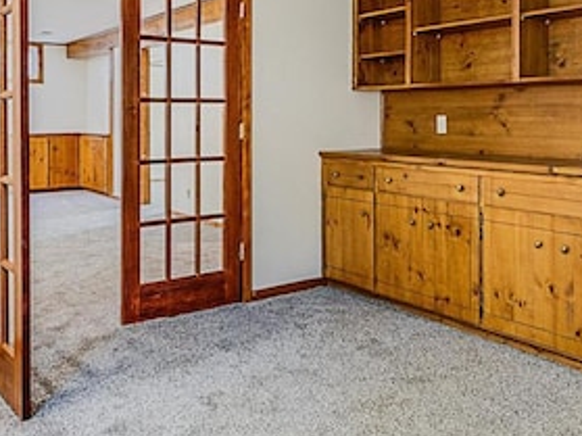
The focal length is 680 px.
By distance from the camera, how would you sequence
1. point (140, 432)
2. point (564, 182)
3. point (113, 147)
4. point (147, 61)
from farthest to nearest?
1. point (113, 147)
2. point (147, 61)
3. point (564, 182)
4. point (140, 432)

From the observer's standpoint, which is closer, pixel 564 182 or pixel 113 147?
pixel 564 182

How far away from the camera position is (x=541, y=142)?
12.4 feet

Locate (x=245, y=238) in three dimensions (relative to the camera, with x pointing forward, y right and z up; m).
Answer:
(4.29, -0.29, -0.11)

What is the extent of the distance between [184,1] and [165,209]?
49.2 inches

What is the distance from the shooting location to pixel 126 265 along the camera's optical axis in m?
3.89

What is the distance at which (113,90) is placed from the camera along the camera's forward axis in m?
9.54

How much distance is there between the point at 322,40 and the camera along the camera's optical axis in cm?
445

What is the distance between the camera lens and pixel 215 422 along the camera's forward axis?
272 cm

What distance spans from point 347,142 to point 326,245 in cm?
71

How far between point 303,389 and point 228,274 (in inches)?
54.2

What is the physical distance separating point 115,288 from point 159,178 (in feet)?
3.45

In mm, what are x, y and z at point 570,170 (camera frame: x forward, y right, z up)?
(3121, 1272, 229)

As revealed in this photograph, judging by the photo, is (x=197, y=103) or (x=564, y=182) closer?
(x=564, y=182)

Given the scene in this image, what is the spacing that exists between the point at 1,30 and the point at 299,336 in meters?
2.10

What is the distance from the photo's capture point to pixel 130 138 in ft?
12.4

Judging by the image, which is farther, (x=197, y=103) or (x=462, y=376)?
(x=197, y=103)

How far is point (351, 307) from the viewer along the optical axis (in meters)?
4.20

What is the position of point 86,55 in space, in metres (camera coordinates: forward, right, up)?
(10.07, -3.12, 2.49)

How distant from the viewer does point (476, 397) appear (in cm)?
295

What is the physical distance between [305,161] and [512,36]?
1.54m

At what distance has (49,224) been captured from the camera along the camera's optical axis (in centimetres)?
731

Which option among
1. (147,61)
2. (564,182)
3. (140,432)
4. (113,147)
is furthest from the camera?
(113,147)
